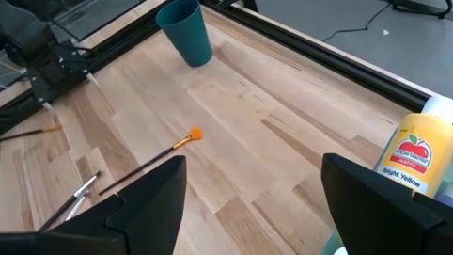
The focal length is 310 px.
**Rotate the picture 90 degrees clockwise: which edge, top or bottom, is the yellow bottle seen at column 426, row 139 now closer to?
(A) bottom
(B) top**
(A) bottom

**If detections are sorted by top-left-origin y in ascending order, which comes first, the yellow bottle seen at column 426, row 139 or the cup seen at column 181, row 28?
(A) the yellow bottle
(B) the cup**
(B) the cup

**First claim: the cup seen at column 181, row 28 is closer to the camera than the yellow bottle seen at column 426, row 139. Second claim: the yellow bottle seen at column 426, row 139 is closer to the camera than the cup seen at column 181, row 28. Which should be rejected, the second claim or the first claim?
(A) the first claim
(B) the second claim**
(A) the first claim

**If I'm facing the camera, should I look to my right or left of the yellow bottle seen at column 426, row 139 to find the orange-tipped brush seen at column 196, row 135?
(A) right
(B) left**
(A) right

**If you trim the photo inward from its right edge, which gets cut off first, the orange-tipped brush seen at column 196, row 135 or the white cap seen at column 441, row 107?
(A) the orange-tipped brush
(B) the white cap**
(B) the white cap

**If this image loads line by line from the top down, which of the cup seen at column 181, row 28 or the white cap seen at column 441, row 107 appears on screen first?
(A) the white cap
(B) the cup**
(B) the cup

